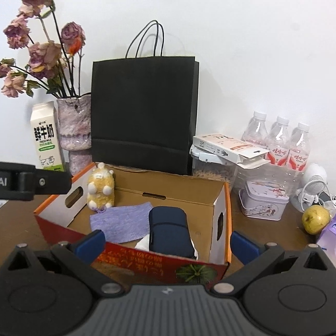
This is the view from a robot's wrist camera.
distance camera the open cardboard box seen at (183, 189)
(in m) 0.443 meters
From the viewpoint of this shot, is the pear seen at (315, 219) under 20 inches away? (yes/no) yes
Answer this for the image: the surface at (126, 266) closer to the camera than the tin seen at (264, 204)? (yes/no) yes
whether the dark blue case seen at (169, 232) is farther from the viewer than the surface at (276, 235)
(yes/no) no
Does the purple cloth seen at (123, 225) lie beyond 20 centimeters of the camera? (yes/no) yes
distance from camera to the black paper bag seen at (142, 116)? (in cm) 40.9 centimeters
